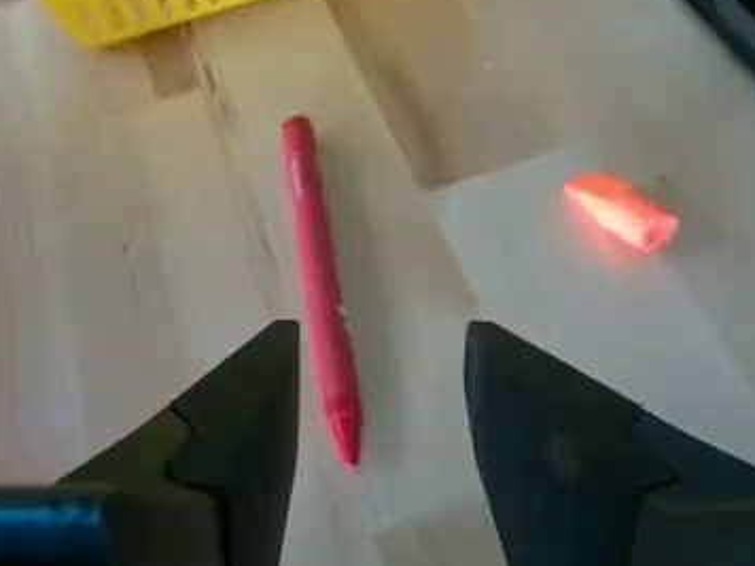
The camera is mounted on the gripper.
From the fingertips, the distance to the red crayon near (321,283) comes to 0.044 m.
